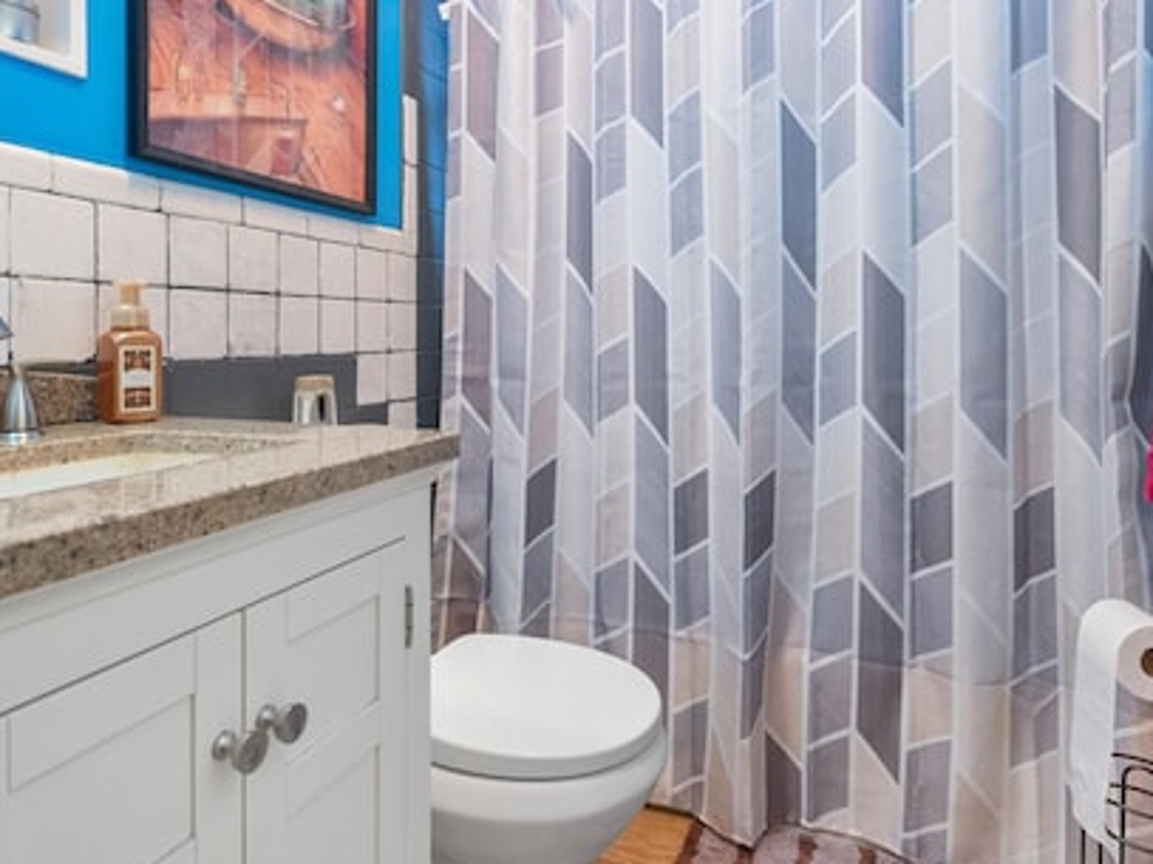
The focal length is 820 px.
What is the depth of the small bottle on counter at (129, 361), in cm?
110.2
